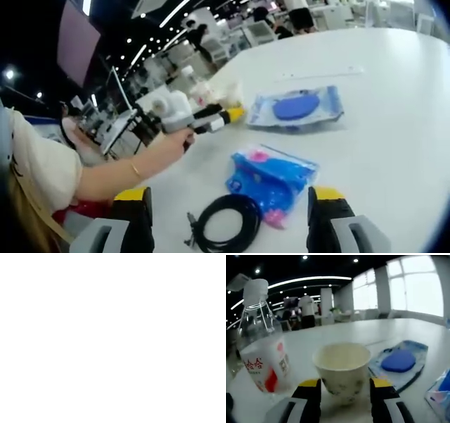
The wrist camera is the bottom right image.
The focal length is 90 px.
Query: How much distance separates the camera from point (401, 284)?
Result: Roughly 1639 mm.
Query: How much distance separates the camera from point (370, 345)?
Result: Roughly 302 mm.
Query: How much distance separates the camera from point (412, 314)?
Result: Roughly 1621 mm.
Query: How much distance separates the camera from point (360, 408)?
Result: Roughly 93 mm.
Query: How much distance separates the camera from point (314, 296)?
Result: Roughly 5343 mm.
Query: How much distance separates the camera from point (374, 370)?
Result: Roughly 152 mm.
